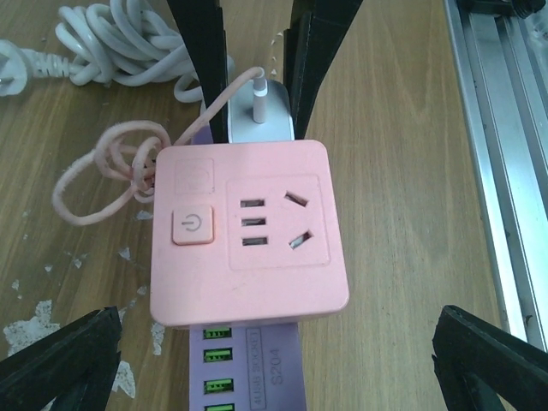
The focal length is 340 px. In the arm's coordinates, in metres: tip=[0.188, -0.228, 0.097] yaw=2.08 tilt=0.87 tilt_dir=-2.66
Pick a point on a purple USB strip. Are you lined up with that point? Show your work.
Purple USB strip: pixel (253, 367)
Spot straight below the gripper: (274, 330)
Offset right in the picture ≈ -0.007 m
Offset up in the picture ≈ -0.011 m
Picture right, in the arm's axes = (cos(yaw), sin(yaw)) = (cos(2.08), sin(2.08)) = (-0.487, 0.873)
Picture up, in the arm's axes = (-sin(yaw), cos(yaw)) = (-0.873, -0.487)
Move = offset right × picture right + offset up × picture up = -0.007 × (-0.487, 0.873) + (-0.011) × (-0.873, -0.487) = (0.013, -0.001) m
New position = tip + move = (0.188, -0.228) + (0.013, -0.001) = (0.201, -0.229) m
Length of the move = √(0.013² + (-0.001)²) = 0.013 m
Lined up (within 0.02 m)? 0.013 < 0.02, so yes
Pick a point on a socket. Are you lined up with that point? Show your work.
Socket: pixel (249, 231)
Spot straight below the gripper: (274, 330)
Offset right in the picture ≈ -0.008 m
Offset up in the picture ≈ 0.029 m
Picture right, in the arm's axes = (cos(yaw), sin(yaw)) = (cos(2.08), sin(2.08)) = (-0.487, 0.873)
Picture up, in the arm's axes = (-sin(yaw), cos(yaw)) = (-0.873, -0.487)
Move = offset right × picture right + offset up × picture up = -0.008 × (-0.487, 0.873) + 0.029 × (-0.873, -0.487) = (-0.021, -0.021) m
New position = tip + move = (0.188, -0.228) + (-0.021, -0.021) = (0.167, -0.249) m
Length of the move = √((-0.021)² + (-0.021)²) = 0.030 m
Lined up (within 0.02 m)? 0.030 ≥ 0.02, so no
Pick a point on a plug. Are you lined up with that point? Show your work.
Plug: pixel (261, 115)
Spot straight below the gripper: (274, 330)
Offset right in the picture ≈ -0.005 m
Offset up in the picture ≈ 0.084 m
Picture right, in the arm's axes = (cos(yaw), sin(yaw)) = (cos(2.08), sin(2.08)) = (-0.487, 0.873)
Picture up, in the arm's axes = (-sin(yaw), cos(yaw)) = (-0.873, -0.487)
Move = offset right × picture right + offset up × picture up = -0.005 × (-0.487, 0.873) + 0.084 × (-0.873, -0.487) = (-0.071, -0.045) m
New position = tip + move = (0.188, -0.228) + (-0.071, -0.045) = (0.117, -0.273) m
Length of the move = √((-0.071)² + (-0.045)²) = 0.084 m
Lined up (within 0.02 m)? 0.084 ≥ 0.02, so no
